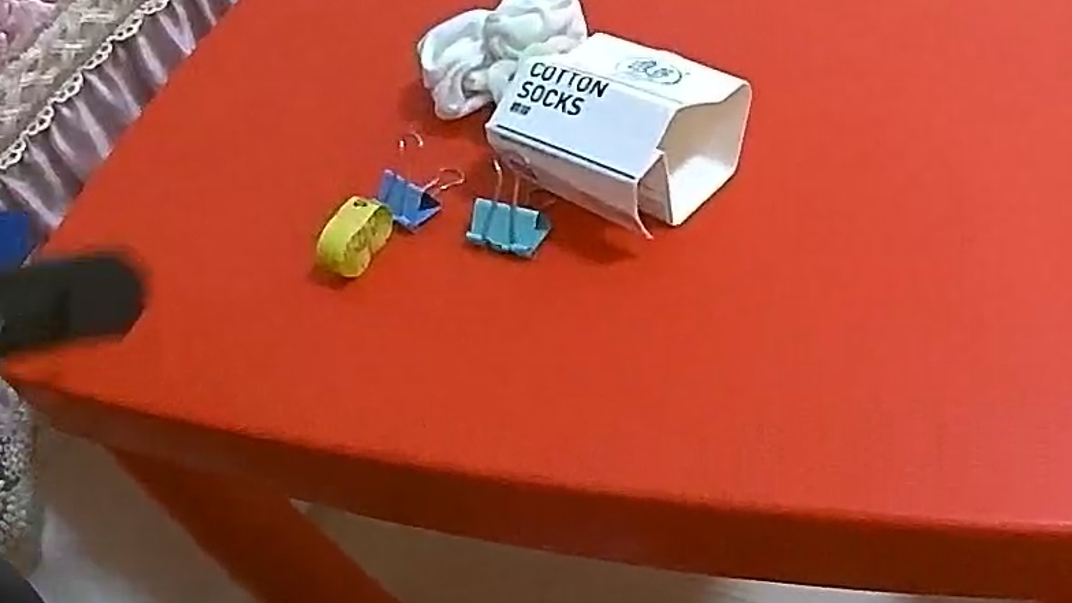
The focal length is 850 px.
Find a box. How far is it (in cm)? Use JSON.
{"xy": [633, 130], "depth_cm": 24.3}
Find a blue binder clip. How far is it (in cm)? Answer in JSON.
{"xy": [512, 229], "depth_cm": 27.5}
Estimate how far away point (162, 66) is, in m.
0.475
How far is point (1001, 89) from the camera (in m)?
0.279
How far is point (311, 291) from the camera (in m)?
0.292
